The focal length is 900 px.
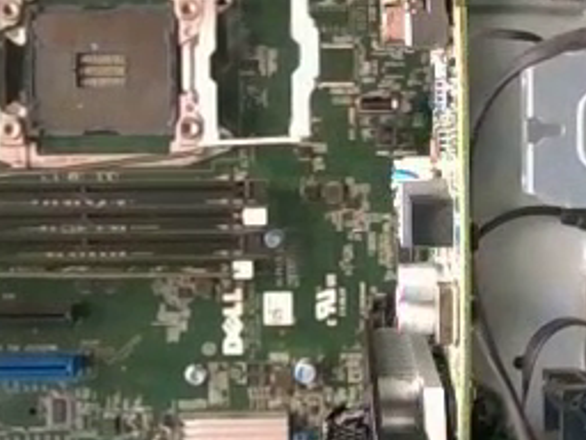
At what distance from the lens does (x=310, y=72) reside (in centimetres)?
30.6

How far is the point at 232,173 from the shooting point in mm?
360

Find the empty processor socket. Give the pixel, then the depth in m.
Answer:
(92,67), 0.360 m

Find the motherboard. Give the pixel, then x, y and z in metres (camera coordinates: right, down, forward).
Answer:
[104,305], at (-0.074, 0.034, 0.367)

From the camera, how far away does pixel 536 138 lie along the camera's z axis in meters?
0.28

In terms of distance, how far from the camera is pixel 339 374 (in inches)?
14.28

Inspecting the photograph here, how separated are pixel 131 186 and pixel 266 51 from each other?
7.5cm

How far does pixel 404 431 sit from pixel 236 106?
0.775 feet

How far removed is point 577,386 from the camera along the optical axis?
0.945 feet

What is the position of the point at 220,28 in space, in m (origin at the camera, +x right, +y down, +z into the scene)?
(-0.028, -0.075, 0.356)

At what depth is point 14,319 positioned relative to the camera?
14.41 inches

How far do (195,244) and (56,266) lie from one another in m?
0.06

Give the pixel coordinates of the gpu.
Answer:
(436, 305)

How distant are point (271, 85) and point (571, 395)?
0.16 meters

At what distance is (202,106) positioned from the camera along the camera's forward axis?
35.4cm

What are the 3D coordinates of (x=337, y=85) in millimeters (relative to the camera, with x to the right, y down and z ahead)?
(18, -53, 356)

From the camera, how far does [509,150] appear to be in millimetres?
361
